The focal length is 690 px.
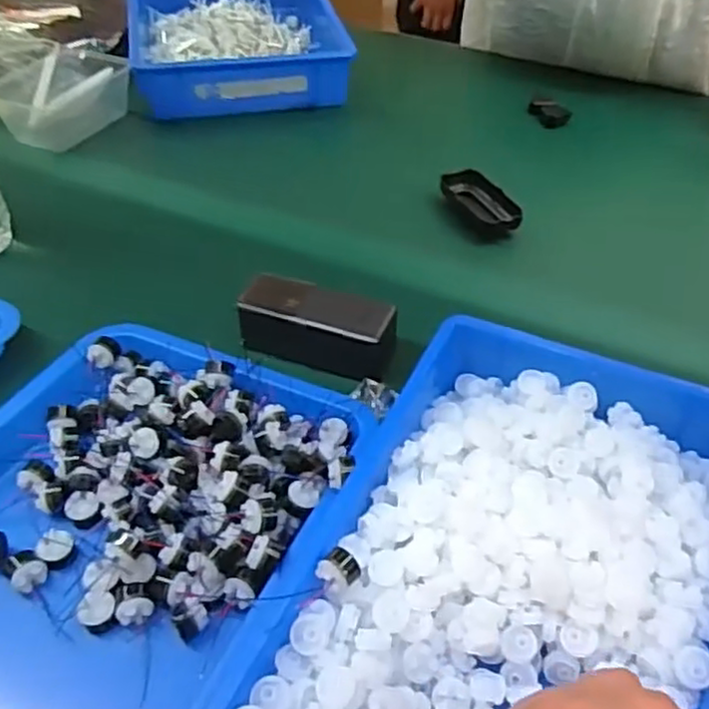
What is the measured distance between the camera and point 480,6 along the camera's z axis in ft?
3.65

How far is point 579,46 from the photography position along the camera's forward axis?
1023 mm

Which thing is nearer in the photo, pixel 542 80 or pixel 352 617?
pixel 352 617

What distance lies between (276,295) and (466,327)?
0.528 feet

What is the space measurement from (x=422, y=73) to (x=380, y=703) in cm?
94.6

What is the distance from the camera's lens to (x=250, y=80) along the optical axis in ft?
3.14

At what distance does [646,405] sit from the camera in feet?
1.69

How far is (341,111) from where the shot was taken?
1049 millimetres

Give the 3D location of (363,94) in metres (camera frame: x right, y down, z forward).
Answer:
(0.017, -0.388, 1.055)

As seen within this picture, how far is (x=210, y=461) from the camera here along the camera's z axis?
0.48 meters

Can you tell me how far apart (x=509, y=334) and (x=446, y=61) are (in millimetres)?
708

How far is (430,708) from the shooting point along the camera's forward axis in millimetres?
365

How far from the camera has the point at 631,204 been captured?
0.91 meters

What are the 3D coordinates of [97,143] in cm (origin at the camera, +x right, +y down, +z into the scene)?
(-34.3, -28.3, 96.8)

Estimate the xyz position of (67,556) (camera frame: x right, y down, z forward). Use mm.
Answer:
(-187, 133, 462)

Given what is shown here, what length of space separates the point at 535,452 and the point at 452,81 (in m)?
0.75

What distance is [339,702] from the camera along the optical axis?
0.35 m

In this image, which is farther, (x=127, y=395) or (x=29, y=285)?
(x=29, y=285)

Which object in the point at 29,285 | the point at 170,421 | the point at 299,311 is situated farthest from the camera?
the point at 29,285

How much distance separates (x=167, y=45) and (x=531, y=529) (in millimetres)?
936

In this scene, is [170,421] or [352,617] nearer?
[352,617]

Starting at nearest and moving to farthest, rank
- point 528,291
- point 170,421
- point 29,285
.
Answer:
1. point 170,421
2. point 29,285
3. point 528,291

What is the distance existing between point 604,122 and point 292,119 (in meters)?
0.44
